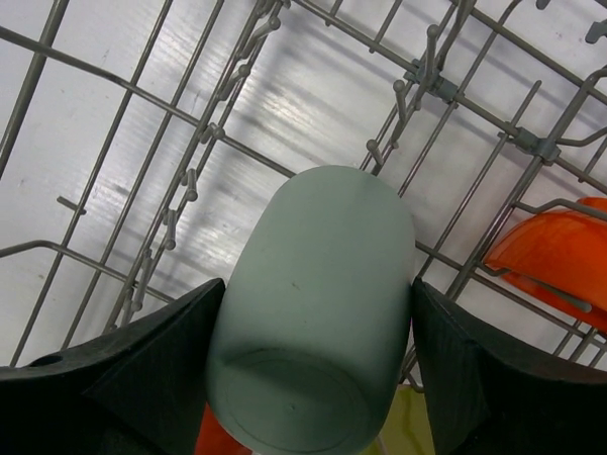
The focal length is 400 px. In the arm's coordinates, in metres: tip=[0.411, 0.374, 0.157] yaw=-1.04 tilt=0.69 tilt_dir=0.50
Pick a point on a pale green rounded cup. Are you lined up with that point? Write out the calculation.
Pale green rounded cup: at (310, 334)
Going straight down, the gripper lands at: (316, 289)
Offset right in the picture ≈ 0.000 m
Offset up in the picture ≈ 0.002 m
Picture right, in the arm's axes = (cos(yaw), sin(yaw)) = (cos(-1.04), sin(-1.04)) = (0.506, -0.862)
Picture up, in the arm's axes = (-sin(yaw), cos(yaw)) = (0.862, 0.506)
Move = offset right × picture right + offset up × picture up = 0.000 × (0.506, -0.862) + 0.002 × (0.862, 0.506) = (0.002, 0.001) m
New position = tip + move = (0.411, 0.374) + (0.002, 0.001) = (0.413, 0.375) m
Distance to move = √(0.002² + 0.001²) = 0.002 m
Lined up (within 0.02 m)? 0.002 < 0.02, so yes
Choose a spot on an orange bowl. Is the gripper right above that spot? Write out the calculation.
Orange bowl: at (587, 257)
Going straight down, the gripper lands at: (316, 289)
Offset right in the picture ≈ 0.131 m
Offset up in the picture ≈ 0.002 m
Picture right, in the arm's axes = (cos(yaw), sin(yaw)) = (cos(-1.04), sin(-1.04)) = (0.506, -0.862)
Picture up, in the arm's axes = (-sin(yaw), cos(yaw)) = (0.862, 0.506)
Move = offset right × picture right + offset up × picture up = 0.131 × (0.506, -0.862) + 0.002 × (0.862, 0.506) = (0.068, -0.112) m
New position = tip + move = (0.411, 0.374) + (0.068, -0.112) = (0.479, 0.262) m
Distance to move = √(0.068² + (-0.112)²) = 0.131 m
Lined up (within 0.02 m)? 0.131 ≥ 0.02, so no
